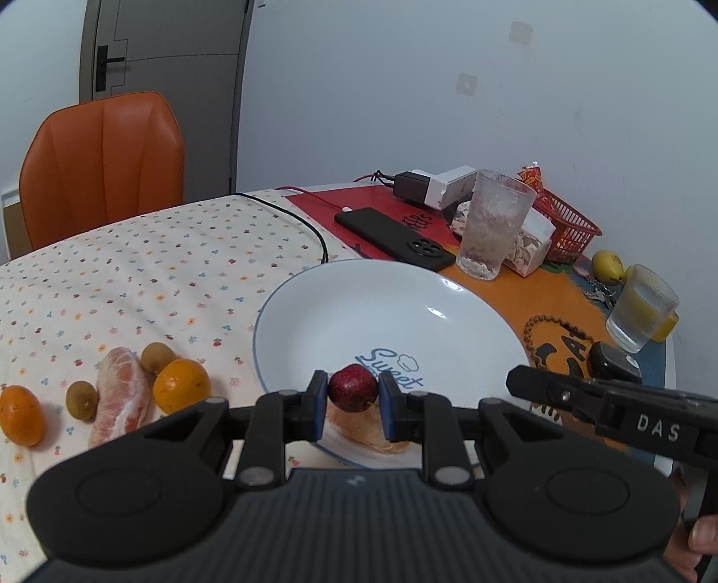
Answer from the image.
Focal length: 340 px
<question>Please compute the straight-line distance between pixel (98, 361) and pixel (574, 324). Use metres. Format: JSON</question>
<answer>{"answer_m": 0.517}</answer>
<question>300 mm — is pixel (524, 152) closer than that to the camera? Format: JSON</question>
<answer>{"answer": false}</answer>
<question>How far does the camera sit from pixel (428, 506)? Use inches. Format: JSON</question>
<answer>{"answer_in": 2.0}</answer>
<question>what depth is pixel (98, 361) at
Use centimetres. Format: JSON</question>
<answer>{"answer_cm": 20.7}</answer>
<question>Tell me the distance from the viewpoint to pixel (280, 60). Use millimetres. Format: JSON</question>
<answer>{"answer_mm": 1168}</answer>
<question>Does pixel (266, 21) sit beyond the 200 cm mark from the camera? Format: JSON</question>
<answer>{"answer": false}</answer>
